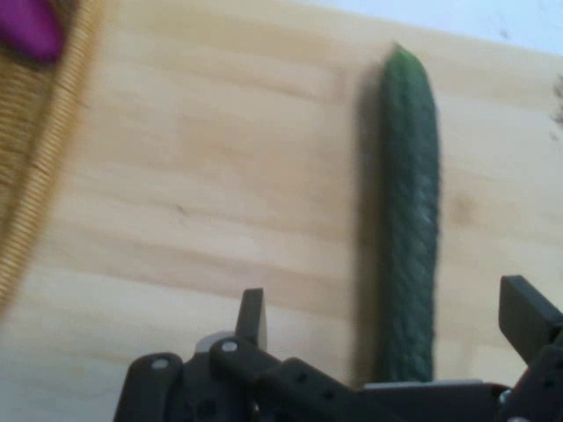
Find the cucumber. Give the pixel, then the depth in cm.
Answer:
x=408, y=212, 30.6cm
Give me the range from the camera to the spot at x=268, y=146.
Answer:
About 33.8cm
